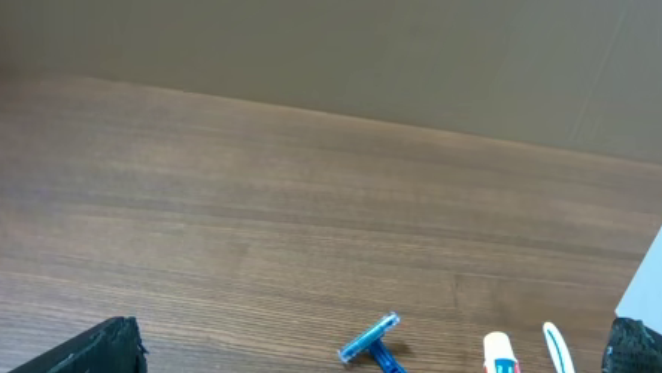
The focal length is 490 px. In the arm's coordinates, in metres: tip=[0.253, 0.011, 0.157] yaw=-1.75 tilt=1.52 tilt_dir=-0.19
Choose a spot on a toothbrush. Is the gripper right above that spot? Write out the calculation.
Toothbrush: pixel (561, 357)
Spot straight below the gripper: below the image
Gap right in the image ≈ 0.148 m
Gap up in the image ≈ 0.147 m
Image right, in the arm's axes = (cos(yaw), sin(yaw)) = (cos(-1.75), sin(-1.75)) = (-0.178, -0.984)
Image up, in the arm's axes = (-sin(yaw), cos(yaw)) = (0.984, -0.178)
Move = gap right × image right + gap up × image up = 0.148 × (-0.178, -0.984) + 0.147 × (0.984, -0.178) = (0.118, -0.172) m
Goal = tip + move = (0.253, 0.011) + (0.118, -0.172) = (0.371, -0.161) m
Distance to move = √(0.118² + (-0.172)²) = 0.209 m
Lined up (within 0.02 m)? 0.209 ≥ 0.02, so no
